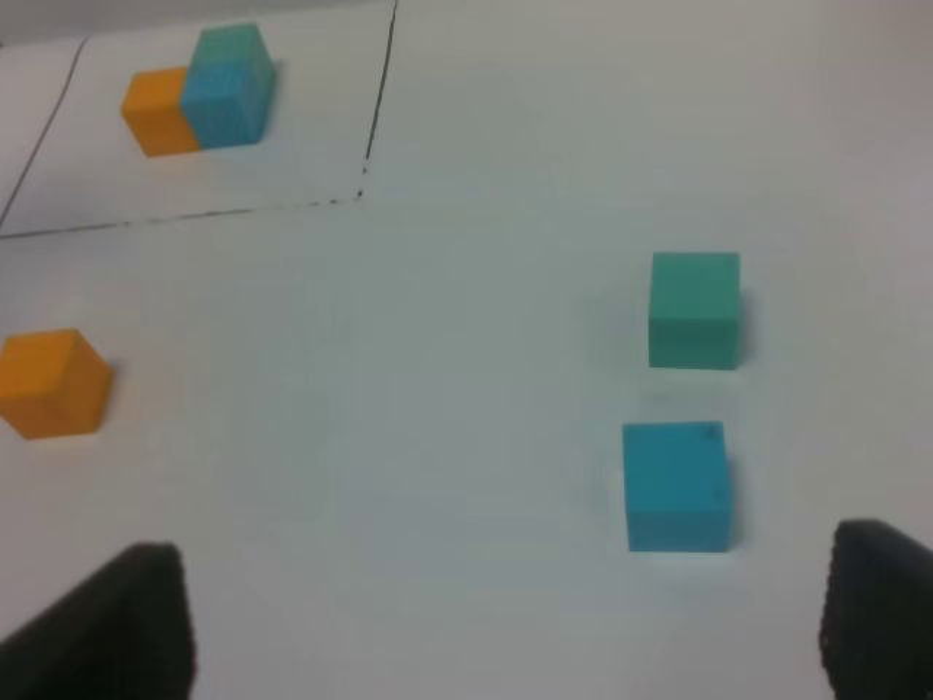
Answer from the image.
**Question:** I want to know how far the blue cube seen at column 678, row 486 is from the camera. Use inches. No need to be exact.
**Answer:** Approximately 14 in.

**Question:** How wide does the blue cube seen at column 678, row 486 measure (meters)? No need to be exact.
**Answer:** Somewhere near 0.04 m.

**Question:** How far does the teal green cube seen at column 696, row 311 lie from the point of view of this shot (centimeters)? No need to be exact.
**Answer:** I'd estimate 39 cm.

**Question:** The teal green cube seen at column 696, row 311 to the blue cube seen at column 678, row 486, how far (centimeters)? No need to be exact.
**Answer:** Straight line: 9 cm.

